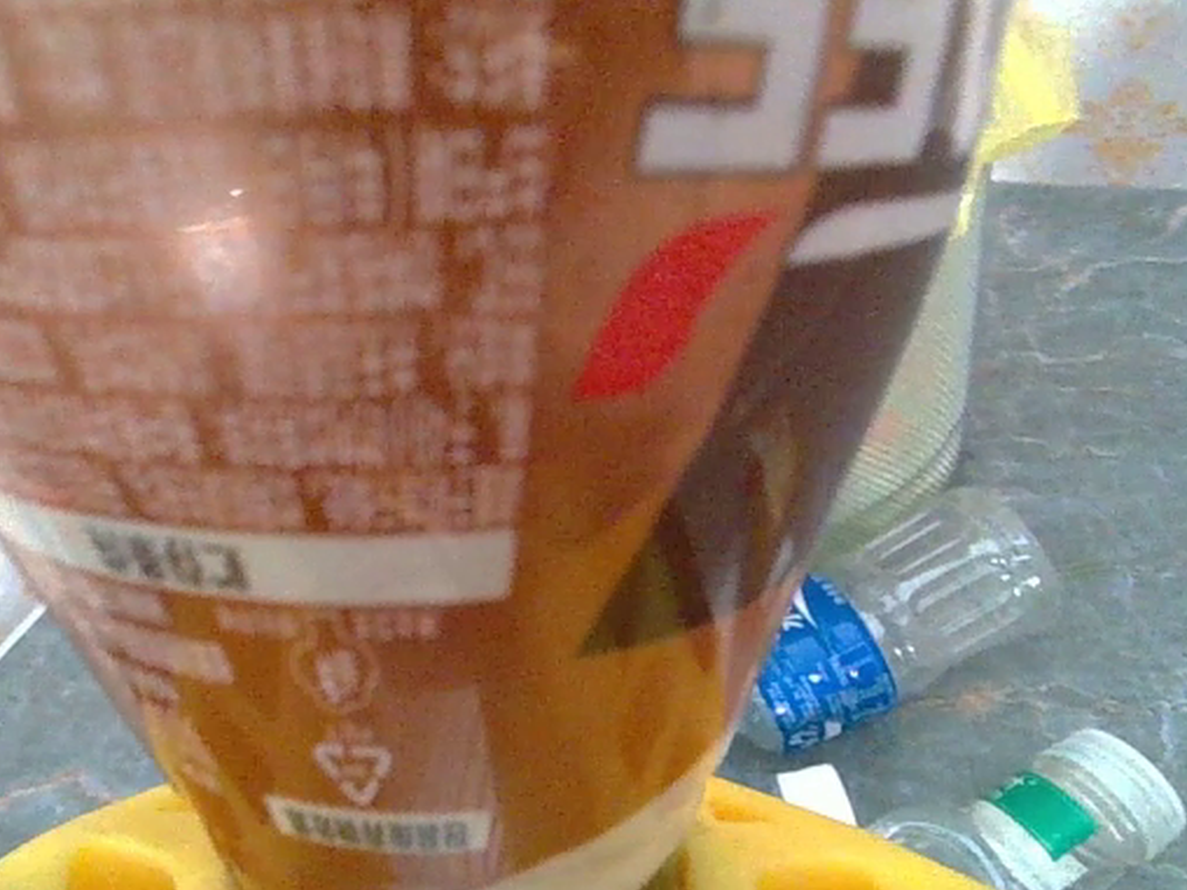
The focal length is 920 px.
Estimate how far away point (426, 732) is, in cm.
5.4
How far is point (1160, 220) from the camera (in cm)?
49.4
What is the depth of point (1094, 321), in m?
0.466
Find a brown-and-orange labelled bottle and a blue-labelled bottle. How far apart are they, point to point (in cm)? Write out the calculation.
Brown-and-orange labelled bottle: pixel (391, 304), depth ≈ 4.3 cm
Blue-labelled bottle: pixel (956, 582), depth ≈ 34.2 cm
Offset in the image plane ≈ 19.0 cm
Depth offset = 34.2 − 4.3 = 29.9 cm
Straight-line distance = √(offset in the image plane² + depth offset²) = √(19.0² + 29.9²) = 35.4 cm
